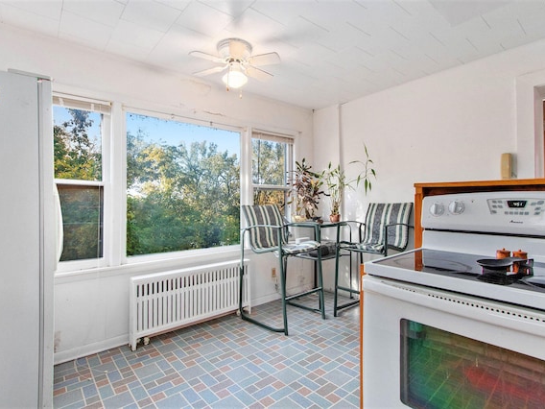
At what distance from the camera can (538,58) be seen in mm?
2243

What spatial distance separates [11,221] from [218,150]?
2.06 metres

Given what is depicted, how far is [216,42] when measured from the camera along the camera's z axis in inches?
86.3

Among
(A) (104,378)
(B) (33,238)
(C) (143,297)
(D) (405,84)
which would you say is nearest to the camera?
(B) (33,238)

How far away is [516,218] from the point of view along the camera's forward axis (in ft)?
3.88

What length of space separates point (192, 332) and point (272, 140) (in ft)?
7.47

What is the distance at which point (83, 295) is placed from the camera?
2.25m

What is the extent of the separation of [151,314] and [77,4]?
2209 mm

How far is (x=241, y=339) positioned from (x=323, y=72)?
2501 millimetres

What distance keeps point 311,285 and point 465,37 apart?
9.84ft

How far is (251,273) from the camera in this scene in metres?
3.26

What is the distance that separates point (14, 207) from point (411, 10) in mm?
2428

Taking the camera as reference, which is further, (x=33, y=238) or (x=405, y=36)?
(x=405, y=36)

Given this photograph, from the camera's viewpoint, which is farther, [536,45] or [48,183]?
[536,45]

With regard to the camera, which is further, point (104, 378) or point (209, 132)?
point (209, 132)

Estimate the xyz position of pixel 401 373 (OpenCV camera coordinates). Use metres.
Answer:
(0.42, 0.54, 0.94)

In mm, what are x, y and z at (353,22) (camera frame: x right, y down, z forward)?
(547, -1223, 1975)

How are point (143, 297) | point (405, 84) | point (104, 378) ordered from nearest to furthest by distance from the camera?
point (104, 378)
point (143, 297)
point (405, 84)

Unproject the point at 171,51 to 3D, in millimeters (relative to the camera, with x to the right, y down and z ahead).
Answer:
(-803, -1216, 2333)

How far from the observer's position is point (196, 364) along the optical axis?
2106 mm

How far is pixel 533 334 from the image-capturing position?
0.71 meters

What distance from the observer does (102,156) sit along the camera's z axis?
95.9 inches

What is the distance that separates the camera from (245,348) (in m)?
2.32
